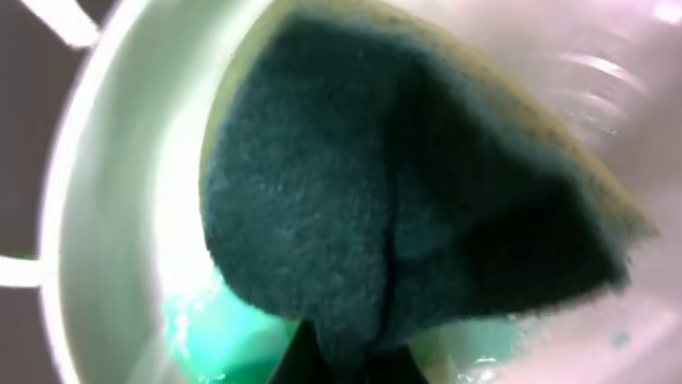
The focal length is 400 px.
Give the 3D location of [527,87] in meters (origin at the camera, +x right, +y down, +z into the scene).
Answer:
(0.039, -0.022, 0.083)

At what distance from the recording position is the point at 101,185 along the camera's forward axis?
7.8 centimetres

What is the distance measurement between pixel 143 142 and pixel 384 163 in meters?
0.045

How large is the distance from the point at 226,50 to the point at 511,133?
58 millimetres

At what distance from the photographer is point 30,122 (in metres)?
0.076

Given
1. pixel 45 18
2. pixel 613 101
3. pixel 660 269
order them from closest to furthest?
pixel 45 18, pixel 613 101, pixel 660 269

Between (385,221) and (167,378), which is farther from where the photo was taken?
(167,378)

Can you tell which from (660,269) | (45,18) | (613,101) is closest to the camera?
(45,18)

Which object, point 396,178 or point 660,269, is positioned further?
point 660,269

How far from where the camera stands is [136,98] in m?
0.073

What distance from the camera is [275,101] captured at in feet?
0.237

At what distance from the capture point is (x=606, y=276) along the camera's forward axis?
0.102m

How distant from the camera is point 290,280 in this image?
0.240 ft

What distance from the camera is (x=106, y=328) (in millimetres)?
91

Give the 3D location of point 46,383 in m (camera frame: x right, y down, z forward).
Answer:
(-0.072, 0.047, 0.101)

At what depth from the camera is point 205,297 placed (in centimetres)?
9.2

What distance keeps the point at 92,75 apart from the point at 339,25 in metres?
0.046

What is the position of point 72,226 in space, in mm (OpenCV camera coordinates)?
(-54, 7, 82)

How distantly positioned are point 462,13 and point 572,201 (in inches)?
1.97

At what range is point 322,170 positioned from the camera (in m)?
0.072

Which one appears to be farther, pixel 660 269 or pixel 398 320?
pixel 660 269

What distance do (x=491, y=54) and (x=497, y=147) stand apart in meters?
0.019

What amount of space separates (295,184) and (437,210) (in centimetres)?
2.8
